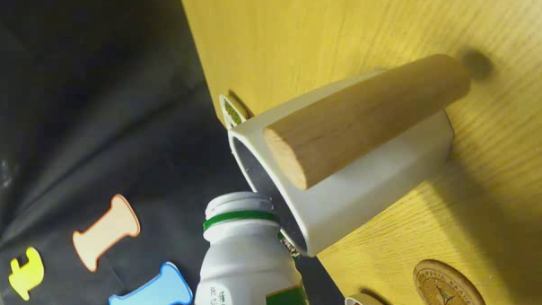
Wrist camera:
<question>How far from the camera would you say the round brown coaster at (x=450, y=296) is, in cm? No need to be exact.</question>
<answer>Around 18 centimeters.</answer>
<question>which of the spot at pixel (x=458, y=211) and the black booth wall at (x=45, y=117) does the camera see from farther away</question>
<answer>The black booth wall at (x=45, y=117), I'd say.</answer>
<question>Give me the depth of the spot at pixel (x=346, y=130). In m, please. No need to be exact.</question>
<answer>Its depth is about 0.09 meters.</answer>
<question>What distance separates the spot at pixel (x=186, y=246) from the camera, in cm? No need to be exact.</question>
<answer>The spot at pixel (x=186, y=246) sits about 76 centimeters away.</answer>
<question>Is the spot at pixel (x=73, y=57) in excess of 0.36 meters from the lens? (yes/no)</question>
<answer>yes</answer>
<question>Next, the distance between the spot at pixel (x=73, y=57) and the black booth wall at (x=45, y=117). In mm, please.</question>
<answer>About 231 millimeters apart.</answer>
